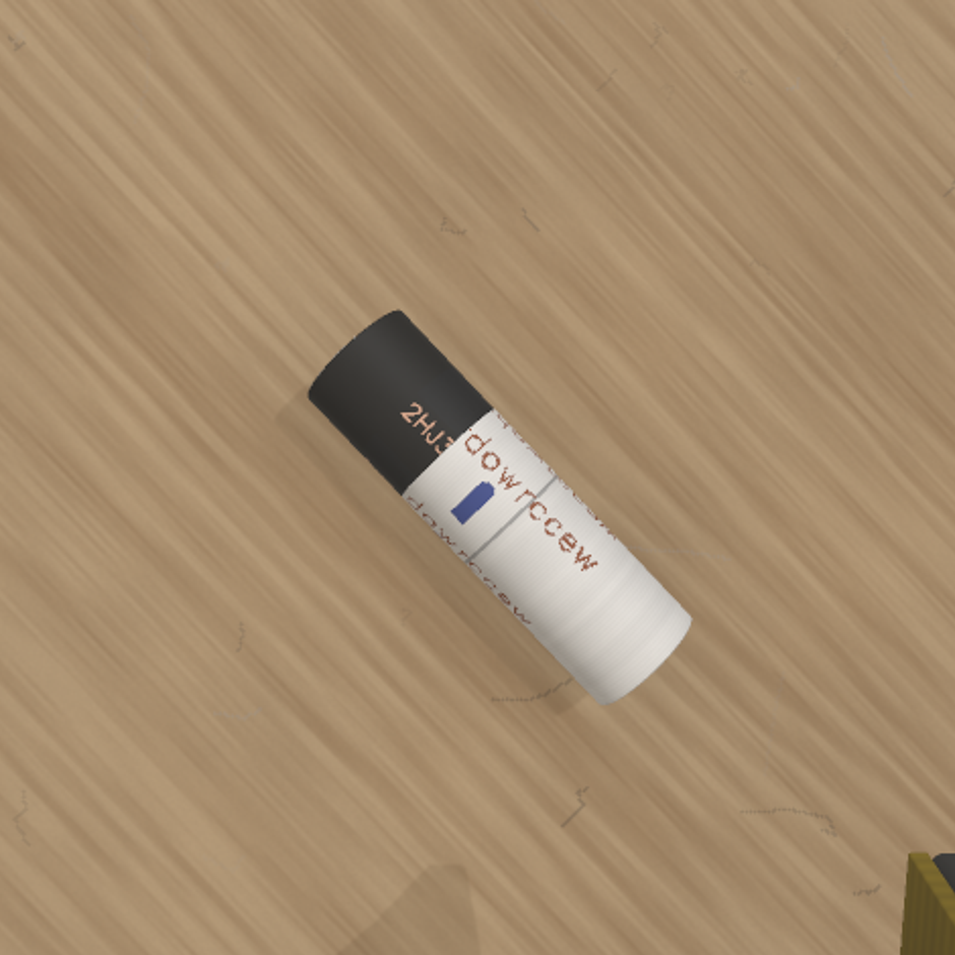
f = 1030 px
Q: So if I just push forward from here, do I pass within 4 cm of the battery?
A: yes
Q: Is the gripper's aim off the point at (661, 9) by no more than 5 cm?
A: no
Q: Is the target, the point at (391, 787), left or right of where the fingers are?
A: left
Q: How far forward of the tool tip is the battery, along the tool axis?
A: 7.1 cm
